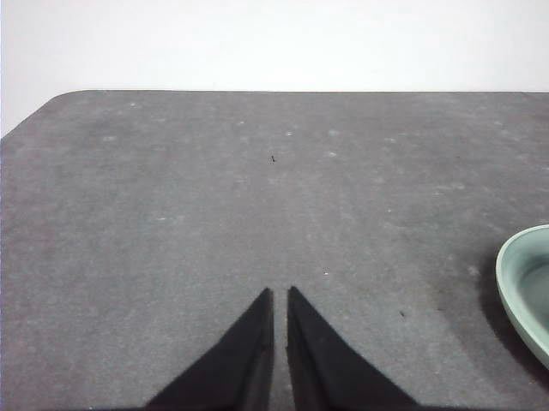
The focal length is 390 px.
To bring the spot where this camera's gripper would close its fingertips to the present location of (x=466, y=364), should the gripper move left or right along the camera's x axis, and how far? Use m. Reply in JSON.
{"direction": "right", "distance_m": 0.114}

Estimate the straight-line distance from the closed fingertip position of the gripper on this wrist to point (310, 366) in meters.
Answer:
0.04

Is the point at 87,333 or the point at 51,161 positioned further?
the point at 51,161

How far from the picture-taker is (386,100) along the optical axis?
687mm

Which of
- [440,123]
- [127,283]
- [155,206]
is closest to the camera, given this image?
[127,283]

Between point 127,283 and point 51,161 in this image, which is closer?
point 127,283

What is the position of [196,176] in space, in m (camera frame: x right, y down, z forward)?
(-0.095, -0.033, 0.434)

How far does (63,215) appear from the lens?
0.36 m

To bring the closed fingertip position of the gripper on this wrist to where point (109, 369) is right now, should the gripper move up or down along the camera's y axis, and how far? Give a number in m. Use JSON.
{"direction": "down", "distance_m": 0.068}

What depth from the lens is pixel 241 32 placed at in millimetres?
654

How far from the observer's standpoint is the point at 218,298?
28.2cm

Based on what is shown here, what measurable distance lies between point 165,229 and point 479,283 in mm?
264

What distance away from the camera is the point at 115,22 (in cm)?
62.9

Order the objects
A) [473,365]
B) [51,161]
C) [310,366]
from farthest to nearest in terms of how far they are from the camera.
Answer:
[51,161]
[473,365]
[310,366]

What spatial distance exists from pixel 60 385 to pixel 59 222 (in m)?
0.17

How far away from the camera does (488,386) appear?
0.23 m

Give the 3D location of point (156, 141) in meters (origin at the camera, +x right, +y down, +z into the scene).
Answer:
(-0.162, -0.084, 0.508)

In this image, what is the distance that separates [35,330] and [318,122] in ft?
1.48

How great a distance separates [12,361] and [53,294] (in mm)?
56

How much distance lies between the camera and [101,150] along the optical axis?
480 millimetres

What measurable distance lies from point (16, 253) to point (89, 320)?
0.11 m

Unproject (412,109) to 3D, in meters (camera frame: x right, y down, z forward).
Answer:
(0.218, -0.162, 0.651)

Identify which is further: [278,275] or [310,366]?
[278,275]

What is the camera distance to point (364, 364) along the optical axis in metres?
0.08

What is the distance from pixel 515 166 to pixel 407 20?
0.34 m

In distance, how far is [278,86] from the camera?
0.71 meters

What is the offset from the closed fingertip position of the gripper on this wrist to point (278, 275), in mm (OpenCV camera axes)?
(-3, 25, 181)
